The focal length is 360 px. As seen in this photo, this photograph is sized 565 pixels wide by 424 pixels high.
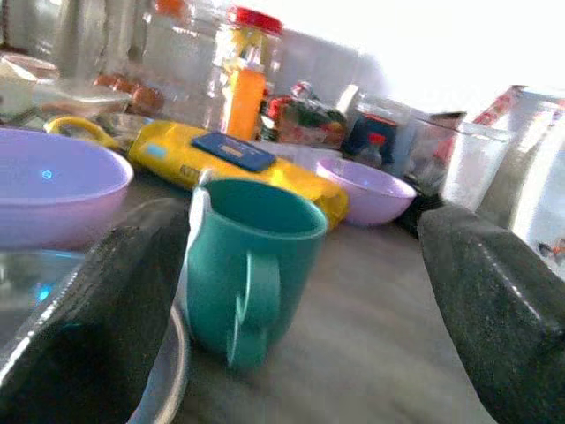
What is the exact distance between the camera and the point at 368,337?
26.5cm

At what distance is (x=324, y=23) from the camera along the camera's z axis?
26.73 inches

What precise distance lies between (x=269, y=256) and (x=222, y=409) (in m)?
0.08

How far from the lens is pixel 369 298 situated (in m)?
0.32

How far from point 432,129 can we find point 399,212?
172mm

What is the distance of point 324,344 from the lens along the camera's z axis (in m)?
0.25

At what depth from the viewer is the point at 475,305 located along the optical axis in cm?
7.2

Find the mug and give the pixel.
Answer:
(251, 266)

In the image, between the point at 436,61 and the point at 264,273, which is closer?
the point at 264,273

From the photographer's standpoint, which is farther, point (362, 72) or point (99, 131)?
point (362, 72)

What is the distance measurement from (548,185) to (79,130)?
0.46 m

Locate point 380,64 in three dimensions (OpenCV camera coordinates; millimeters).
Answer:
(174, -254, 644)

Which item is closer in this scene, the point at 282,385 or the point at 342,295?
the point at 282,385

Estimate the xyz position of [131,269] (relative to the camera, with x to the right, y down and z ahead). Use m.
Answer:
(-0.027, 0.011, 0.064)

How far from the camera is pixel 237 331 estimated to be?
0.584 feet

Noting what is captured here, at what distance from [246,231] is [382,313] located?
179 millimetres

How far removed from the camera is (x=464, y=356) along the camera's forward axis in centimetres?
7.7

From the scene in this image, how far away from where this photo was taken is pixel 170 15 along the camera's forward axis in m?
0.79
